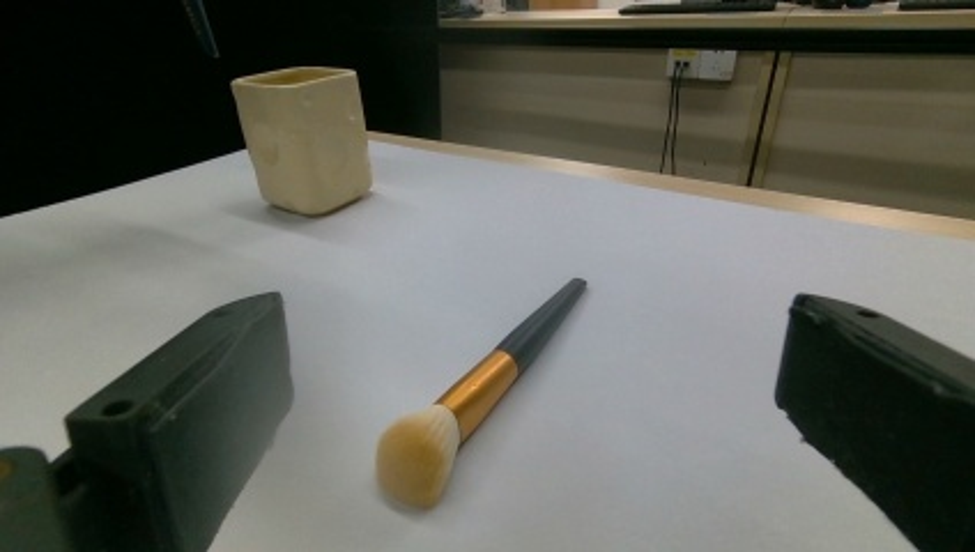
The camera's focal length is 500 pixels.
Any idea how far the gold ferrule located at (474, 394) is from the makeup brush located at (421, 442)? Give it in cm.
Best guess: 3.6 centimetres.
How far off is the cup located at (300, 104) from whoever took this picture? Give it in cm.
Around 37.8 centimetres.
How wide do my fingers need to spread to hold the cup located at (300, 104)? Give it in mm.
Roughly 97 millimetres.
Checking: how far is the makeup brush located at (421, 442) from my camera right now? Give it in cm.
18.0 centimetres or so.
